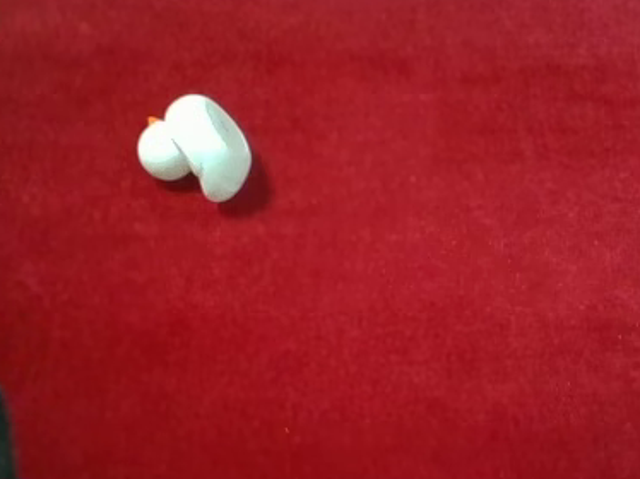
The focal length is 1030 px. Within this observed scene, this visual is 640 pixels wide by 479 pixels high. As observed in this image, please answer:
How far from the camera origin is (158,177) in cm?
49.2

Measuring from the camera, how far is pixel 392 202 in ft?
1.626

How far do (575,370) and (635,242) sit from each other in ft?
0.268

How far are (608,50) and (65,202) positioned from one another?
30.6 cm

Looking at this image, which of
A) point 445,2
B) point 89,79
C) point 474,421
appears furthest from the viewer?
point 445,2

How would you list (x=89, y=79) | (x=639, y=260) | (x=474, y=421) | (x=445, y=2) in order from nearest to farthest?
(x=474, y=421)
(x=639, y=260)
(x=89, y=79)
(x=445, y=2)

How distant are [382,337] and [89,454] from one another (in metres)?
0.127

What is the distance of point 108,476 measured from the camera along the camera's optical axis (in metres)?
0.406

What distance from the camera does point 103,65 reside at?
0.548 meters

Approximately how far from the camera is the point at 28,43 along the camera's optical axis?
55.7 centimetres

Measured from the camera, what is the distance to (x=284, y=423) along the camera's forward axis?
0.422 metres

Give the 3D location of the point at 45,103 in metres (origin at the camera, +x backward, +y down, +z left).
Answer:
(-0.530, -0.069, 0.138)

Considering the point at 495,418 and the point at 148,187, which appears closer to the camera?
the point at 495,418

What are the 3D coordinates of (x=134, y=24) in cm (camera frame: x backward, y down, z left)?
(-57.0, -11.8, 10.2)

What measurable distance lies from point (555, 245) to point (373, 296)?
0.303 feet

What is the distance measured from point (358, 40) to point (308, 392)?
8.81 inches

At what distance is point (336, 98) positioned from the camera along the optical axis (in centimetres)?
53.9

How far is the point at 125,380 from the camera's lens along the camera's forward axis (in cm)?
43.2

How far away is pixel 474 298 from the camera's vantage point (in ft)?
1.517

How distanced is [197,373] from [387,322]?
84 mm

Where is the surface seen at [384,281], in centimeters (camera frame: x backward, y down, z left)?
(-46.6, 1.9, -2.9)

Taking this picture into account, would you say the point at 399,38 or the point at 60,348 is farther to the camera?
the point at 399,38

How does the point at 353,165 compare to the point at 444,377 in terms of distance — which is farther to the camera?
the point at 353,165
